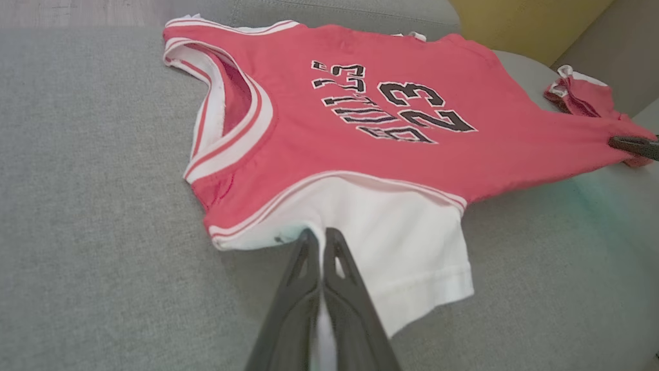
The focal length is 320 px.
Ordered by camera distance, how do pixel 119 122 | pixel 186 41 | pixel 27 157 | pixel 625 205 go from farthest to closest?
pixel 625 205, pixel 186 41, pixel 119 122, pixel 27 157

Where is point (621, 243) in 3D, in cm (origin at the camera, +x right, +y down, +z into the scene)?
(32.8, 6.5, 34.6)

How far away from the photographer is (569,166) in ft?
0.94

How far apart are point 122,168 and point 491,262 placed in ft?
0.93

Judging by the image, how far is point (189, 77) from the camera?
0.28 meters

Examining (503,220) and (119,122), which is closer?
(119,122)

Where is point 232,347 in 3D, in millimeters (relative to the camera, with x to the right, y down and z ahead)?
(-53, 88, 161)

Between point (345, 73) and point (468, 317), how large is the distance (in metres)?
0.26

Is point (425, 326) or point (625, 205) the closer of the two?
point (425, 326)

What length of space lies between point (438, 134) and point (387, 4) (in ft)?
1.41

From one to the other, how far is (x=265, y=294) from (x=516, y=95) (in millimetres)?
393

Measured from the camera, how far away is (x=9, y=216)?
0.16m

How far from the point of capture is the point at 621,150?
0.32m

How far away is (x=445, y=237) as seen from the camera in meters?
0.16

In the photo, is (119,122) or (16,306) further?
(119,122)

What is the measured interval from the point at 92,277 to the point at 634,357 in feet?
1.43

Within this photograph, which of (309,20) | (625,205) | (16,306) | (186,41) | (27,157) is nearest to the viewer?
(16,306)

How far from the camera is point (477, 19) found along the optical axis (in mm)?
761

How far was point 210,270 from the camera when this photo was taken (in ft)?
0.59

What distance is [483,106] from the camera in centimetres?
37.4

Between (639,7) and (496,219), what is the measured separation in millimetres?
833

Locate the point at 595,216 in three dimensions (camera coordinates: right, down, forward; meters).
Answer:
(0.299, 0.035, 0.352)

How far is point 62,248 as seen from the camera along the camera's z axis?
0.533 feet
